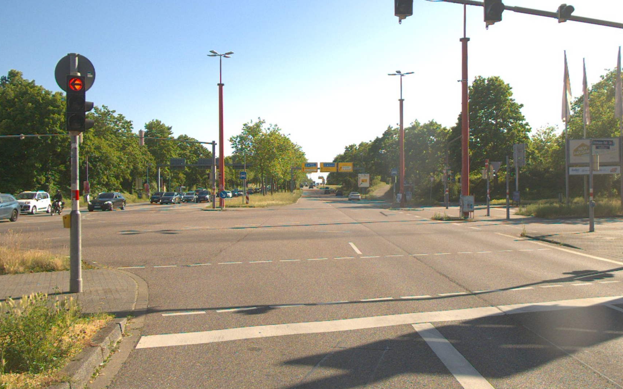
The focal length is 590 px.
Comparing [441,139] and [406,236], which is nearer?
[406,236]

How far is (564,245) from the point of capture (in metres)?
17.1

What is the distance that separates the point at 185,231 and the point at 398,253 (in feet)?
32.0

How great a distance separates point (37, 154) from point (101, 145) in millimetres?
14284

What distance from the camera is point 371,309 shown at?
7694 mm

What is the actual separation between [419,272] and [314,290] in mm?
2852

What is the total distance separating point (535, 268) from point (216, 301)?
7.14 meters

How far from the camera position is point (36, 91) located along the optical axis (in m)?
65.9

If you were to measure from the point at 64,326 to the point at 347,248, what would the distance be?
11.0m

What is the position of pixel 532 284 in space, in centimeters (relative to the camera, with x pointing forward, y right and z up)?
(997, 378, -146)

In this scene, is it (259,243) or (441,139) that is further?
(441,139)

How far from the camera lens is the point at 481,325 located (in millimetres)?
6762

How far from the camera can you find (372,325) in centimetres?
686

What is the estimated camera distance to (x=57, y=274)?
1110 cm

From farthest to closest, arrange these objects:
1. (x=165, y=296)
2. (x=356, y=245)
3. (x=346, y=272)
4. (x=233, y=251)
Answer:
1. (x=356, y=245)
2. (x=233, y=251)
3. (x=346, y=272)
4. (x=165, y=296)

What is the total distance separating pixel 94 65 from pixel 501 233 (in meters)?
16.5

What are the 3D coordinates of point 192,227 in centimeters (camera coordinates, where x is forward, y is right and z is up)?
(2418, -489, -129)

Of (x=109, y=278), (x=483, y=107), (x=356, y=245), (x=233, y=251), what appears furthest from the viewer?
(x=483, y=107)

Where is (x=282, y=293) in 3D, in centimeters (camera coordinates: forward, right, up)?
(897, -44, -144)

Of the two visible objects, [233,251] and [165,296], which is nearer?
[165,296]

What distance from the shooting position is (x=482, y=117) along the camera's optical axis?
68.6 metres

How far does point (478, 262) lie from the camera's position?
13.0 meters

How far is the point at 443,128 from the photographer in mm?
74673
